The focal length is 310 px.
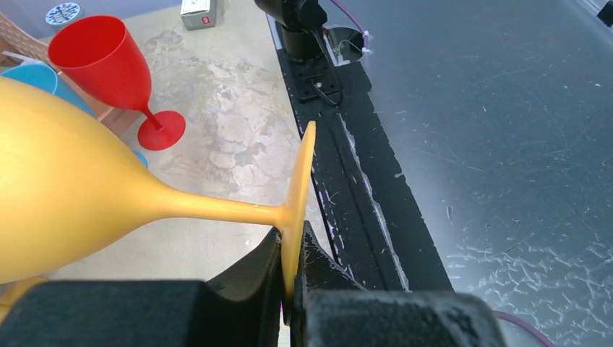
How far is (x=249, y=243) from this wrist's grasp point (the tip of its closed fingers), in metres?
0.25

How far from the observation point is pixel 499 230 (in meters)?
0.35

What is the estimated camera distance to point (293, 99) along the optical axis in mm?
477

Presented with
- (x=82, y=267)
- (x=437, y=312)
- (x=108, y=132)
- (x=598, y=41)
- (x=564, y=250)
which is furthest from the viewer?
(x=598, y=41)

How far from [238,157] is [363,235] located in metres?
0.20

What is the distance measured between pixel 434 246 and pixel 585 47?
410 mm

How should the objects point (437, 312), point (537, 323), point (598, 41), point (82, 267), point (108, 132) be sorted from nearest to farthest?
point (437, 312) → point (108, 132) → point (537, 323) → point (82, 267) → point (598, 41)

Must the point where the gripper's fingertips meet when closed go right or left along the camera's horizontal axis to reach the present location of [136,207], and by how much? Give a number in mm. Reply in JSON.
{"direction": "left", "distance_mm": 54}

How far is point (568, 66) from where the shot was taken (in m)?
0.45

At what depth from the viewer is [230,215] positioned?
11.5 centimetres

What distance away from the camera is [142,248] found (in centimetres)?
39.0

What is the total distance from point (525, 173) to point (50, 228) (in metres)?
0.45

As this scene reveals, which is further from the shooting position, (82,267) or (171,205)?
(82,267)

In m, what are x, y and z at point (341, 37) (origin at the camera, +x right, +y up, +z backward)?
(0.052, 0.234, -0.524)

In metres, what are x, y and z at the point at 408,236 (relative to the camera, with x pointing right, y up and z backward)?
(0.112, -0.069, -0.358)

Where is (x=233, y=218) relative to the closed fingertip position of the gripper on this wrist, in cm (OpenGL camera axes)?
(-2.1, 0.9, 3.2)

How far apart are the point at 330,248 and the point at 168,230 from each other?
0.21m

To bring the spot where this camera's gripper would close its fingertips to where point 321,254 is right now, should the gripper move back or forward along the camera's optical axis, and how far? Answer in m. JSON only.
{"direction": "back", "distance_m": 0.044}

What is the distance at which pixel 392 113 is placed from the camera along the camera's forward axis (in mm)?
442

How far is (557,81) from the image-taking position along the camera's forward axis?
1.453 feet

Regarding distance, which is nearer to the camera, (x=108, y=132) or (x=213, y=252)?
(x=108, y=132)

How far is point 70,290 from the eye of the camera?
0.111 feet

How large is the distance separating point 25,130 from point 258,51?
49.2 cm

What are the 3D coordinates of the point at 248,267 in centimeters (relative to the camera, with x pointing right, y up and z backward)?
(-1.9, -2.7, -9.2)

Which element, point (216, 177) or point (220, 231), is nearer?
point (220, 231)

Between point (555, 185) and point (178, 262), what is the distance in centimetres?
46.7

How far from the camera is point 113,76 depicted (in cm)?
33.5
